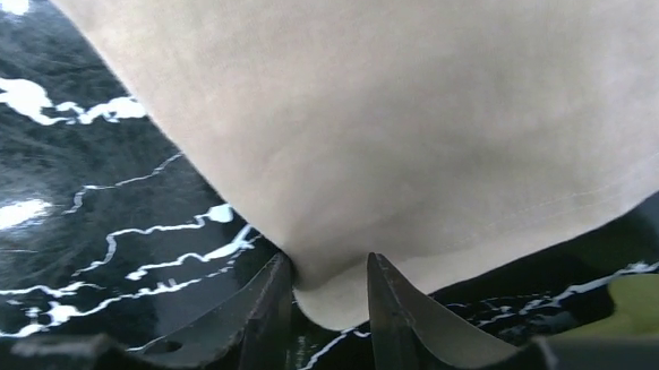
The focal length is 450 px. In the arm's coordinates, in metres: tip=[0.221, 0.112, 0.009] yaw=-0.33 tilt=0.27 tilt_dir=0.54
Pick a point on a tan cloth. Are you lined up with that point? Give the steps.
Tan cloth: at (443, 99)
Where the gripper would land: (326, 254)
Error right in the picture ≈ 0.033 m
Error up in the picture ≈ 0.055 m
Picture right, in the arm's axes = (cos(yaw), sin(yaw)) = (cos(-0.33), sin(-0.33)) = (0.946, -0.324)
Picture up, in the arm's axes = (-sin(yaw), cos(yaw)) = (0.324, 0.946)
Move = error right × picture right + error up × picture up = 0.033 × (0.946, -0.324) + 0.055 × (0.324, 0.946) = (0.049, 0.041) m
Goal = tip + move = (0.221, 0.112) + (0.049, 0.041) = (0.270, 0.153) m
Distance to move = √(0.049² + 0.041²) = 0.064 m
Lined up (within 0.02 m)? 0.064 ≥ 0.02, so no
